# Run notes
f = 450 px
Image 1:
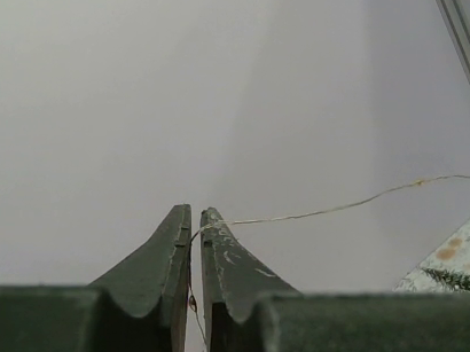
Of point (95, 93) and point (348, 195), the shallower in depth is point (95, 93).
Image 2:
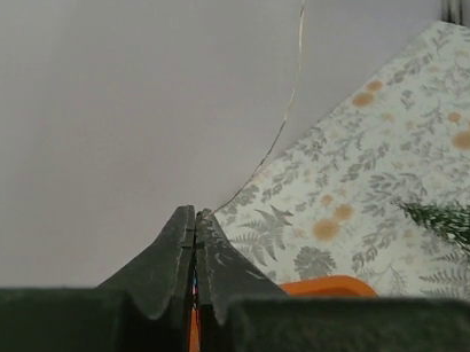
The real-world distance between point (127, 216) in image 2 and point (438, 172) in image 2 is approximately 48.5 centimeters.
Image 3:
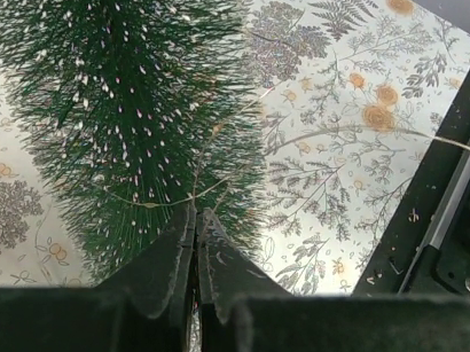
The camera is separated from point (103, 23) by 16.1 centimeters.
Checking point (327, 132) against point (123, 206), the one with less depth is point (123, 206).
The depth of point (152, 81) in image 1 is 74.2 centimeters.
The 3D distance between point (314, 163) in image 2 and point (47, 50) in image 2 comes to 48.2 centimeters.
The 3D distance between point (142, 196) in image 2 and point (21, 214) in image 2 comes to 18.4 centimeters.
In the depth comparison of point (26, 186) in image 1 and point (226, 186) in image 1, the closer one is point (26, 186) in image 1.
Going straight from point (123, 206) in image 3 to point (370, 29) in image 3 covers 50.4 centimeters.
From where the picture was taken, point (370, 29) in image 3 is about 59.8 centimeters away.
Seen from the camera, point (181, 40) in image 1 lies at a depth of 75.5 centimeters.
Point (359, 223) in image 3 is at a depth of 45.5 centimeters.
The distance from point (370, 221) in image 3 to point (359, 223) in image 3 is 1.3 centimeters.
